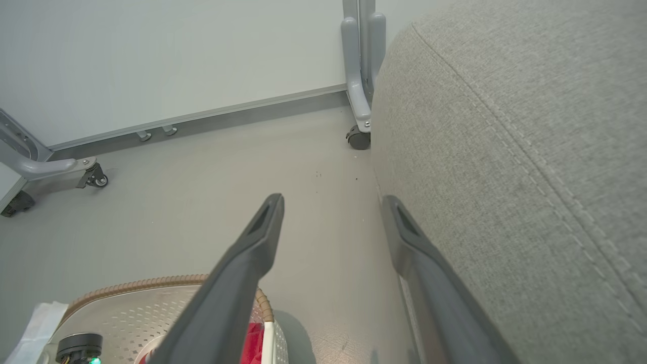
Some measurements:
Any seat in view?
Yep
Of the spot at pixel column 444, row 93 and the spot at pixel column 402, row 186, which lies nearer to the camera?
The spot at pixel column 444, row 93.
